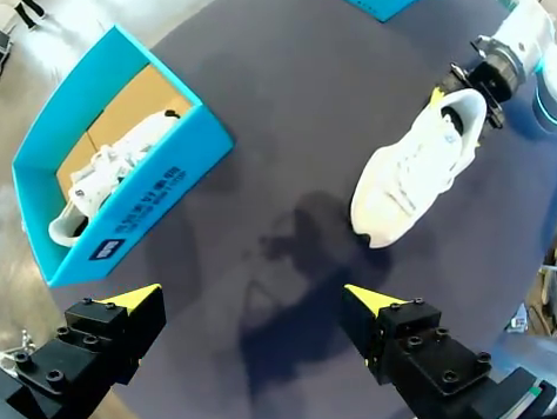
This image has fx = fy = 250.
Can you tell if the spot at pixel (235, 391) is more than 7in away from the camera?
Yes.

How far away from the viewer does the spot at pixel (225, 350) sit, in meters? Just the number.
0.363

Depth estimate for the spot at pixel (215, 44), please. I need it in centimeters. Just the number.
40.4

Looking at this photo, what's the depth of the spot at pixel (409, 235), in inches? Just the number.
13.8

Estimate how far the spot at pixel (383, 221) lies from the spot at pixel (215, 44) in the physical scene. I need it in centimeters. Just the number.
44.0

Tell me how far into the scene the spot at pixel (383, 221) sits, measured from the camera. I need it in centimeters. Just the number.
29.2

